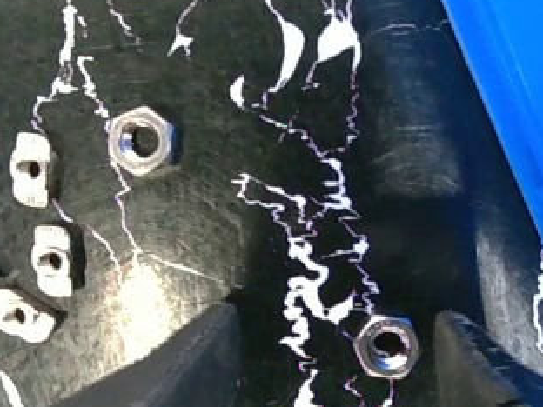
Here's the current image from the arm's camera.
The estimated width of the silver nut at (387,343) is 1.4 cm.
